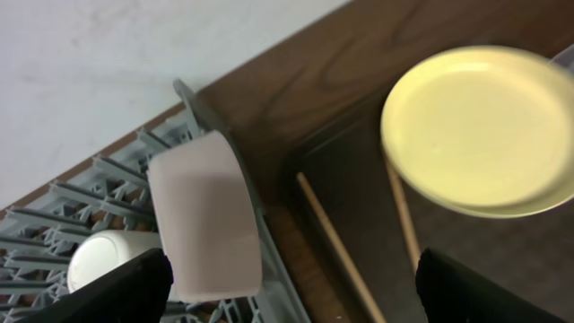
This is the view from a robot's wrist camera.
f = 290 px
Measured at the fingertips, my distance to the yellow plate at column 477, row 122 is 29.2 centimeters.
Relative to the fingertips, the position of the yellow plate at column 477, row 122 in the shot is higher.
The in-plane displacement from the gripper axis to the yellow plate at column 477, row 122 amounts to 19.5 centimeters to the right and 2.3 centimeters down.
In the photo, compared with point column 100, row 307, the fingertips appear higher.
